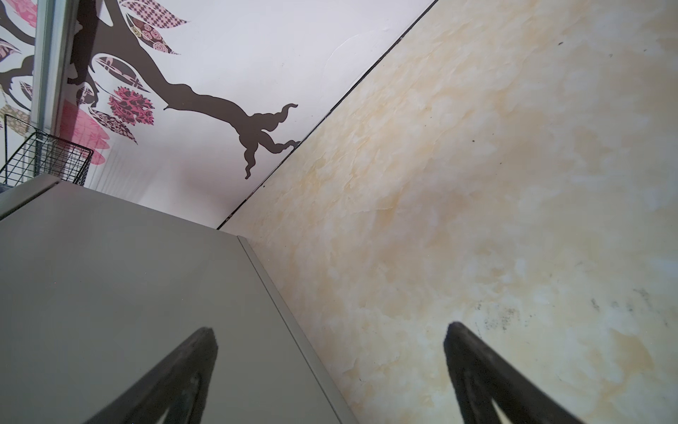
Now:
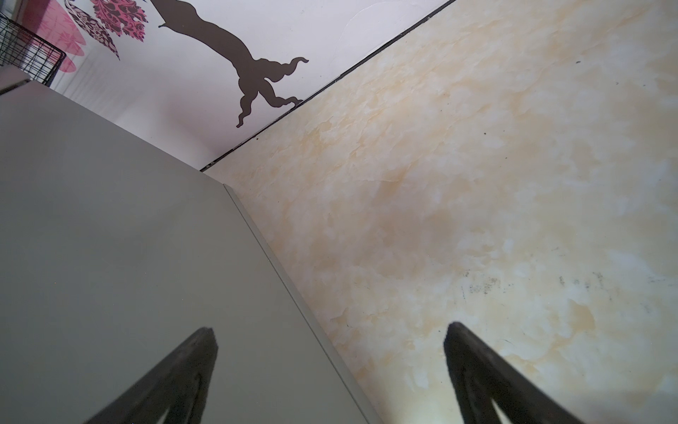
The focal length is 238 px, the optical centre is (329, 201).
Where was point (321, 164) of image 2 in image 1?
[320, 202]
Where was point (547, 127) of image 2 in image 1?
[540, 121]
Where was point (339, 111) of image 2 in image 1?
[331, 145]
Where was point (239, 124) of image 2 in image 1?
[247, 176]
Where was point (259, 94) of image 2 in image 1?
[259, 145]
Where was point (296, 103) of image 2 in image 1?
[294, 145]
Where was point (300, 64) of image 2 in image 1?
[290, 109]
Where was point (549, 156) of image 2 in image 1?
[549, 152]
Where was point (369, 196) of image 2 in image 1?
[366, 228]
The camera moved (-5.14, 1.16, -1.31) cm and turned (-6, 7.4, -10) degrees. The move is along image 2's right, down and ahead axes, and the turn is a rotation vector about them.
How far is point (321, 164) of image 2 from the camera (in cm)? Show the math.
Match in image 1: (320, 202)
Lens distortion: small
Corrected for the turn = (320, 202) rotated by (6, -7.4, 10) degrees = (291, 173)
Parallax in x = 291 − 321 = -30 px
Pixels from centre = 291 − 329 = -38 px
Depth = (focal length × move right − pixels from centre × move ahead) ÷ parallax = (238 × (-5.14) − (-38) × (-1.31)) ÷ (-30) = (-1223.32 − 49.78) ÷ (-30) = -1273.1 ÷ (-30) = 42.4 cm
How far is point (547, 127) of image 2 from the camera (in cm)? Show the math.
Match in image 1: (540, 121)
Lens distortion: small
Corrected for the turn = (540, 121) rotated by (6, -7.4, 10) degrees = (507, 135)
Parallax in x = 507 − 547 = -40 px
Pixels from centre = 507 − 329 = 178 px
Depth = (focal length × move right − pixels from centre × move ahead) ÷ parallax = (238 × (-5.14) − 178 × (-1.31)) ÷ (-40) = (-1223.32 − (-233.18)) ÷ (-40) = -990.14 ÷ (-40) = 24.8 cm
